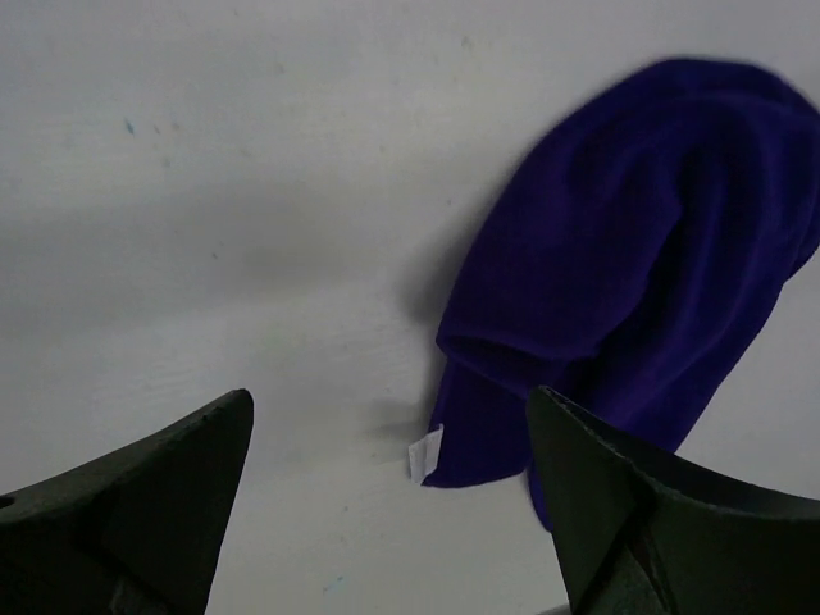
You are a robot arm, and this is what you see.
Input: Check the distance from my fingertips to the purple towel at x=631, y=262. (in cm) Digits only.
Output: 16.0
